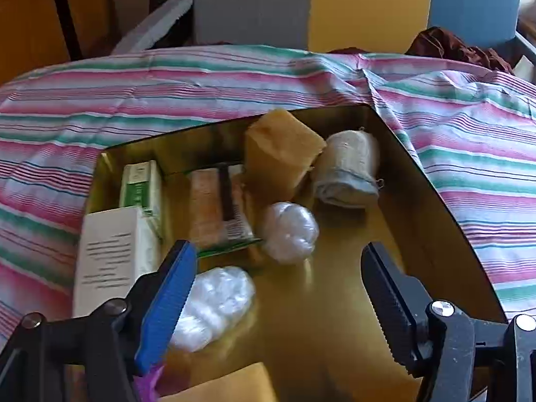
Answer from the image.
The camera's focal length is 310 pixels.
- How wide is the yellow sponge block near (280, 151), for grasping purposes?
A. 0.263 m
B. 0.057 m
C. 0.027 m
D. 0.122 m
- B. 0.057 m
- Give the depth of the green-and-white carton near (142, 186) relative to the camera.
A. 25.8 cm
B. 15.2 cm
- A. 25.8 cm
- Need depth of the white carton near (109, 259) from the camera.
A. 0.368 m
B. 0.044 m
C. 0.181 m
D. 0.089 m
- C. 0.181 m
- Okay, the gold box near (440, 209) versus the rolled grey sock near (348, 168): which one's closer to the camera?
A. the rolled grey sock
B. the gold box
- B. the gold box
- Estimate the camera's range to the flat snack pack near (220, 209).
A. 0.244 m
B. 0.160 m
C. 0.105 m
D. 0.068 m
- A. 0.244 m
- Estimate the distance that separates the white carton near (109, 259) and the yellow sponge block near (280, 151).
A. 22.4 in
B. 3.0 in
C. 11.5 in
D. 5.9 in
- D. 5.9 in
